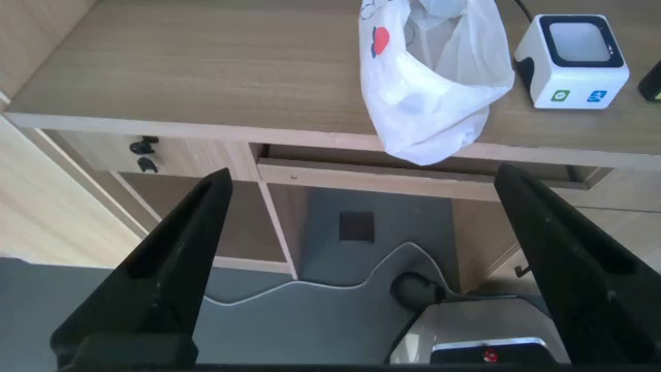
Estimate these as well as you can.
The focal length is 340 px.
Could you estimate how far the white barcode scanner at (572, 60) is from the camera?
39.5 cm
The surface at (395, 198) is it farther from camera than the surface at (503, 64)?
Yep
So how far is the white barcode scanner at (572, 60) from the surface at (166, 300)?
48.8 cm
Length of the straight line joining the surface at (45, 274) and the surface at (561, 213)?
131.4 cm
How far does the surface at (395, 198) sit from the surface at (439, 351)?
51.8 cm
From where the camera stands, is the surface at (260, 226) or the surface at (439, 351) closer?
The surface at (439, 351)
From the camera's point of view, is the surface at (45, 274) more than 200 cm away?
Nope
